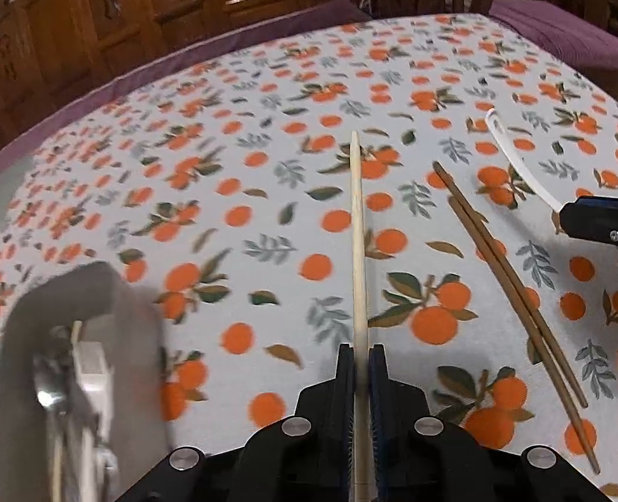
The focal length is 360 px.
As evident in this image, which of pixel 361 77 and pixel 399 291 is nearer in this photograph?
pixel 399 291

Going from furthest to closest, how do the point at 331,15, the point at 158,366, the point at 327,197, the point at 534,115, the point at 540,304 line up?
the point at 331,15
the point at 534,115
the point at 327,197
the point at 158,366
the point at 540,304

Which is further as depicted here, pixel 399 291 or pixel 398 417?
pixel 399 291

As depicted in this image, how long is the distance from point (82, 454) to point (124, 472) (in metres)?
0.09

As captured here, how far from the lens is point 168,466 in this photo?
65 mm

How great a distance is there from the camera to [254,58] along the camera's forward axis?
489 millimetres

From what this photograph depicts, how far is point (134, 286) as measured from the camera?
0.846ft

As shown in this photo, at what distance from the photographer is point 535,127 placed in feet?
0.94

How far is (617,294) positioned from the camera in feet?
0.57

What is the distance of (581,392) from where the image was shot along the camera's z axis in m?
0.14

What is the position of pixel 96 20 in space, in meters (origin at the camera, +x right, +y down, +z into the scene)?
(-0.751, -0.772, 0.880)

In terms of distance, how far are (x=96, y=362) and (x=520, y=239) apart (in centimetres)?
29.7

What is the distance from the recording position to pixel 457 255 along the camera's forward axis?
21.8 centimetres

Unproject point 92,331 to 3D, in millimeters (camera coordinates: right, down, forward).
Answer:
(-168, 58, 236)

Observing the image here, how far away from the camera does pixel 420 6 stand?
589 mm

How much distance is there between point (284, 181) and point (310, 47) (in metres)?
0.31

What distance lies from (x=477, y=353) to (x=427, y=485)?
13.5cm

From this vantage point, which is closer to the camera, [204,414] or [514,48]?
[204,414]

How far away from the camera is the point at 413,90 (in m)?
0.35

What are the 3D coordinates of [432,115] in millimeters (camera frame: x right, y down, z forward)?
(115, -133, 318)

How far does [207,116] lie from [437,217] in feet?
0.97

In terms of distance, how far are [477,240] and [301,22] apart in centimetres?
95.0

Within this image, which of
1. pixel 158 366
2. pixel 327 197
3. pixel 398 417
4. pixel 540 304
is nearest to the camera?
pixel 398 417
